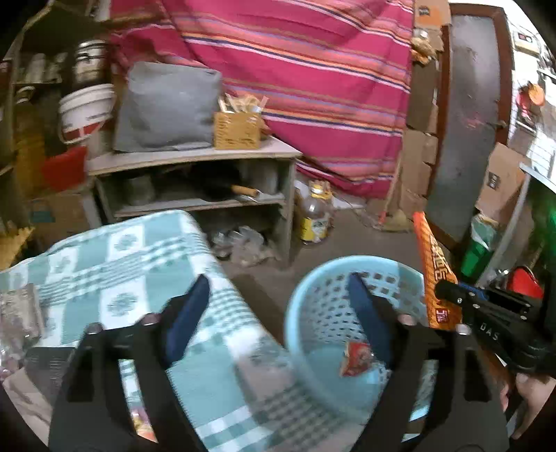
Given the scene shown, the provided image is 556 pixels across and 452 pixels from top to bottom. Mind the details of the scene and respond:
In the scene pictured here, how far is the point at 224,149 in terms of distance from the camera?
2.268 feet

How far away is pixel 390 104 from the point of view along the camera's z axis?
1.108m

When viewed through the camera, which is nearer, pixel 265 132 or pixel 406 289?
pixel 406 289

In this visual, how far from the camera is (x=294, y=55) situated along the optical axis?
843mm

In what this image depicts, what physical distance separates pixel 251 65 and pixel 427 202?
1501mm

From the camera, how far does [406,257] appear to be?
112.1cm

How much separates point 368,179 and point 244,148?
1.003 m

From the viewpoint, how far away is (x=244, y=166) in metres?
0.890

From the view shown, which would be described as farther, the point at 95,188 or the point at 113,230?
the point at 95,188

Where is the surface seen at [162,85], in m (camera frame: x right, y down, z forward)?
(-0.409, -0.480, 0.563)

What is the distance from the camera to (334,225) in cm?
138.6

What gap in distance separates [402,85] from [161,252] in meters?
1.600

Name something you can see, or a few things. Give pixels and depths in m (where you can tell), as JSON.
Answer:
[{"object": "light blue perforated basket", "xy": [313, 296], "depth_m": 0.280}, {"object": "red wrapper", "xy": [354, 358]}]

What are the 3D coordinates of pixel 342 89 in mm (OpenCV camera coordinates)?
(352, -725, 983)

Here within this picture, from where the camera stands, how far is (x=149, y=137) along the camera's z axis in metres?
0.666

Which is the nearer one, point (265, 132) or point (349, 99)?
point (265, 132)

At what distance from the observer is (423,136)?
1.243m

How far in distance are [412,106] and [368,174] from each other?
0.686m
